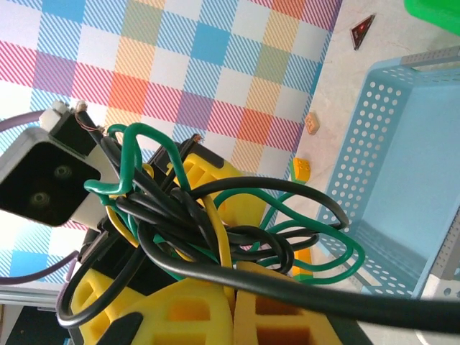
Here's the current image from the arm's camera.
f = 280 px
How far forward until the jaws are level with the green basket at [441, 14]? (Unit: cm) 28.7 centimetres
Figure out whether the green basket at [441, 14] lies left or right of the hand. Right
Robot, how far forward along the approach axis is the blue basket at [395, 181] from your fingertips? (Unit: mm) 317 millimetres
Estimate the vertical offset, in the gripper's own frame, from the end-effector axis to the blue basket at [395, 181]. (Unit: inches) Down: 5.1 inches
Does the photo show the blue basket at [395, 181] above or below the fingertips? Above
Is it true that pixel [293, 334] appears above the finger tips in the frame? No
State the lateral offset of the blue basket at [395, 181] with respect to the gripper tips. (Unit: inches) Right: 10.2 inches
